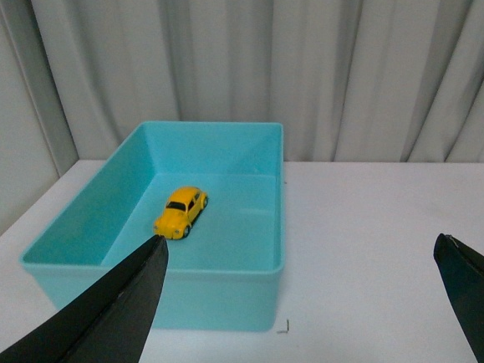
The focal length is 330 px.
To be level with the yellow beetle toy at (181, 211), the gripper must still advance 29 cm.
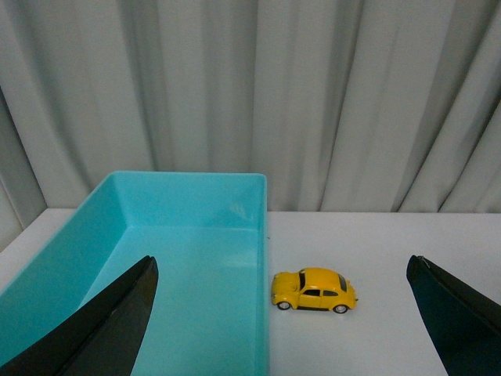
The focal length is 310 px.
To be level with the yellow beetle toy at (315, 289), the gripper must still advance 19 cm.
